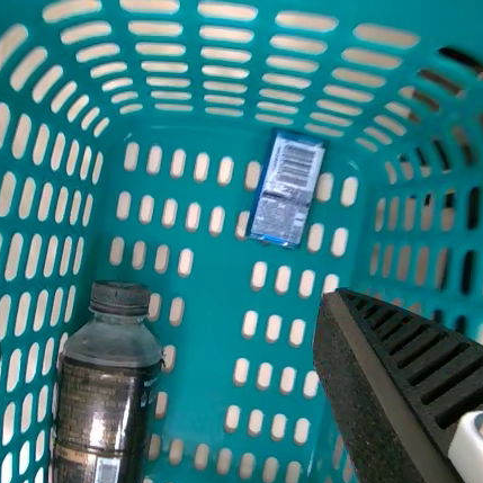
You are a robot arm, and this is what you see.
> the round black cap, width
0.020 meters
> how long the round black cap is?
0.039 meters
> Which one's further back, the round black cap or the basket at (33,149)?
the round black cap
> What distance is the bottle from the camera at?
0.277 meters
